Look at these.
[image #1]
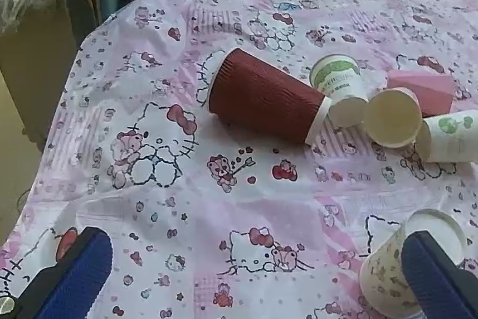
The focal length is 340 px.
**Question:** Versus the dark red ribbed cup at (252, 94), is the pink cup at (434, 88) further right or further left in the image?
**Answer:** Right

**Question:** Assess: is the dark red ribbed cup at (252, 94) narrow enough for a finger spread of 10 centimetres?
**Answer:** Yes

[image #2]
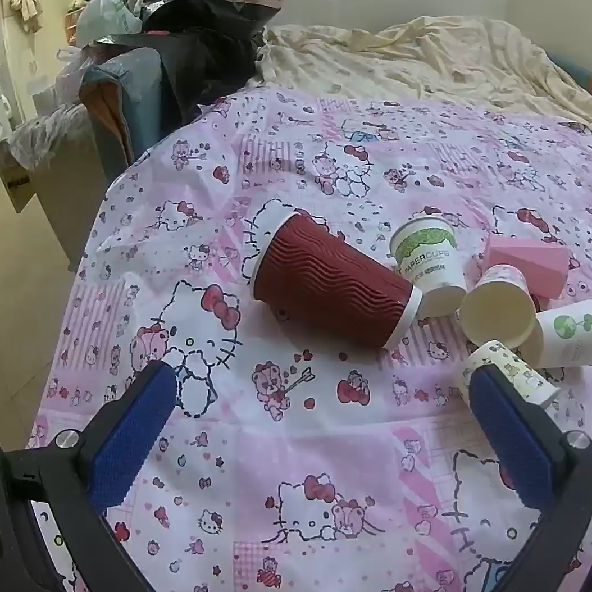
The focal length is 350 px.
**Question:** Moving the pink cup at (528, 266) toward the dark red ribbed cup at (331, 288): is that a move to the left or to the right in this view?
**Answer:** Left

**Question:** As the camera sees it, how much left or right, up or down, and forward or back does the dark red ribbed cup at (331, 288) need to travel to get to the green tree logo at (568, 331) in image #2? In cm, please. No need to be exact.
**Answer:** Right 21 centimetres, then down 4 centimetres, then back 2 centimetres

